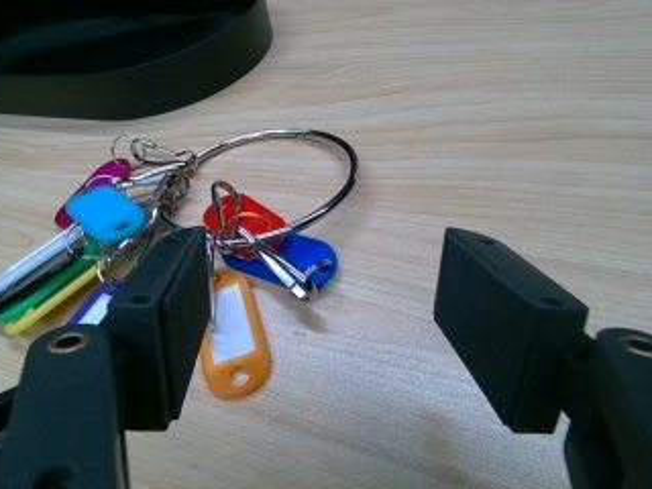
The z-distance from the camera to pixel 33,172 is 23 cm.
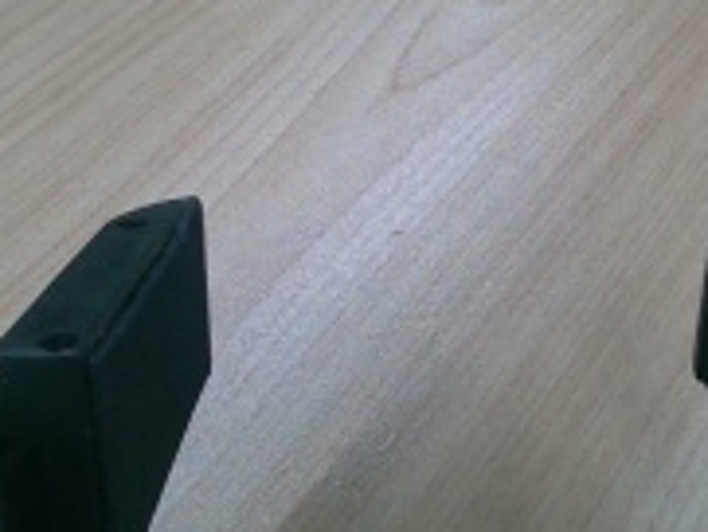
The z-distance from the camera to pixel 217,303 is 14 cm.
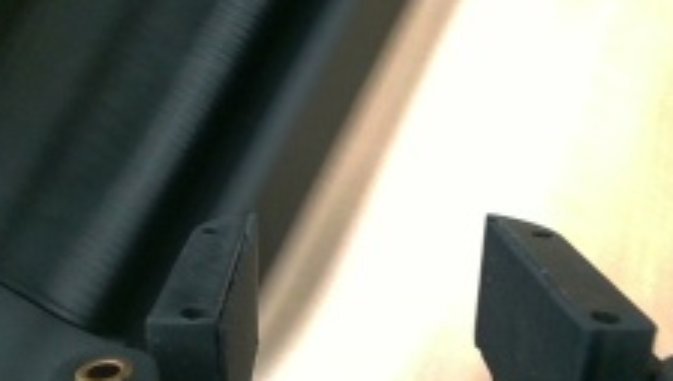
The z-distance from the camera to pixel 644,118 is 16 cm.
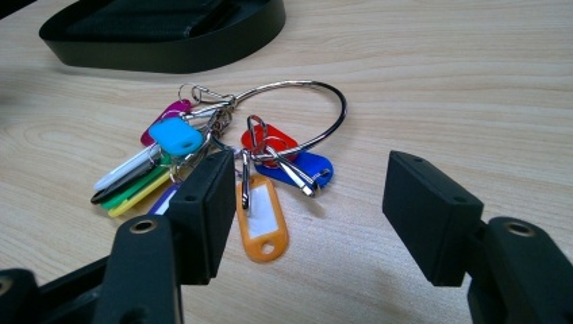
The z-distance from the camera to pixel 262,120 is 18 cm.
